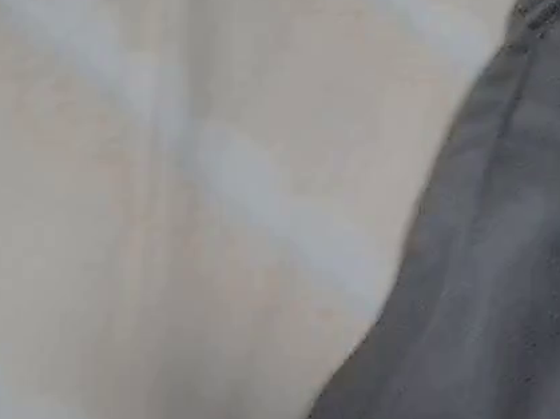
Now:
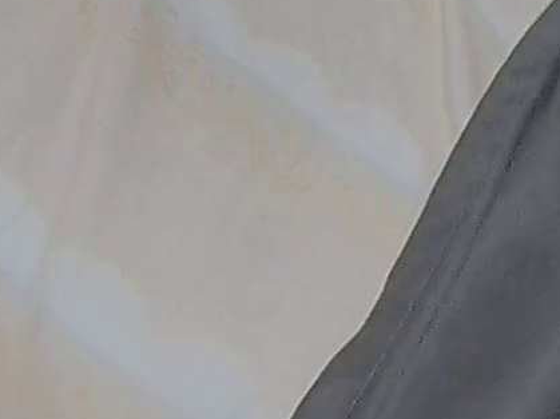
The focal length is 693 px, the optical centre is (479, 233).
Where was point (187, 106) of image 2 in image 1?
out of view
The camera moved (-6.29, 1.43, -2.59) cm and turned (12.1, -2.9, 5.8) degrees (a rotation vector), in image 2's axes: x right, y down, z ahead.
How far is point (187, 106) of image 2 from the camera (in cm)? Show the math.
In image 1: out of view, so can't triangulate
Depth ≈ 15.4 cm
